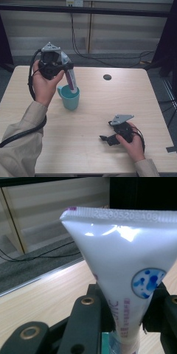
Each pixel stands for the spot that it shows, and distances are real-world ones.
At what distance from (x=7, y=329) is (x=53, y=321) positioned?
0.302 ft

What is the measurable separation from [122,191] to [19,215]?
865 millimetres

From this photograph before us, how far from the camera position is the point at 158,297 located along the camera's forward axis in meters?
0.077

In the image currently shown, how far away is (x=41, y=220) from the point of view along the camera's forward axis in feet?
4.995

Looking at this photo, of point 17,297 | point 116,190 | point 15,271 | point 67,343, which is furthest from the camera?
point 15,271

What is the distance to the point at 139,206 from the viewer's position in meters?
1.380

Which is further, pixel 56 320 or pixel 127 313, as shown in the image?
pixel 56 320

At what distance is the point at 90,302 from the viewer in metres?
0.074

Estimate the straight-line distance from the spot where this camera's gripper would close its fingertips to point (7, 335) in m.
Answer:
0.332

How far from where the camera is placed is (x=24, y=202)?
1.343m

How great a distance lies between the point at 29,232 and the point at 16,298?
1.545m

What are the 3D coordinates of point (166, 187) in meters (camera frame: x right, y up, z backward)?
(0.552, 0.554, -1.060)

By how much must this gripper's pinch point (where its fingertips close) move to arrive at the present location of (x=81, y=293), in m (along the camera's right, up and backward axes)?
(-0.041, -0.066, -0.311)

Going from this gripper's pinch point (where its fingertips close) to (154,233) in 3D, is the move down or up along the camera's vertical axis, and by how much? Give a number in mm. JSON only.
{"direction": "up", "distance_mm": 19}

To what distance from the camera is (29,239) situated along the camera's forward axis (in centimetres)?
174.7

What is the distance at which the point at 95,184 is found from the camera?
5.440 ft

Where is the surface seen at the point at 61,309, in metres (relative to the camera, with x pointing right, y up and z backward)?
(-0.062, -0.104, -0.390)

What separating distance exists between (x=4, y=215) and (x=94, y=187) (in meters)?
0.886

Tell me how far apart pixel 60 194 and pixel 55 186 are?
3.21 inches

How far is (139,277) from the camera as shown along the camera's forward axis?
0.193 ft

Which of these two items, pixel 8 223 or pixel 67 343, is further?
pixel 8 223

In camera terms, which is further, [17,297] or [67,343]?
[17,297]

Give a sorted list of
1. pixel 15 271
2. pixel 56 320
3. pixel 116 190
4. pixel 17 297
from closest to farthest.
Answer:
1. pixel 56 320
2. pixel 17 297
3. pixel 116 190
4. pixel 15 271

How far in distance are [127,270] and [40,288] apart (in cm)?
41.0

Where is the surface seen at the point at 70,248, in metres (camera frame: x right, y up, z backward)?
(-0.177, 0.169, -1.671)

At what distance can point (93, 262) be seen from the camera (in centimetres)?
6.2

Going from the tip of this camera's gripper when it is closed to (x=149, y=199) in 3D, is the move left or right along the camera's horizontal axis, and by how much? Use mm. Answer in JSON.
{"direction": "right", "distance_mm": 478}
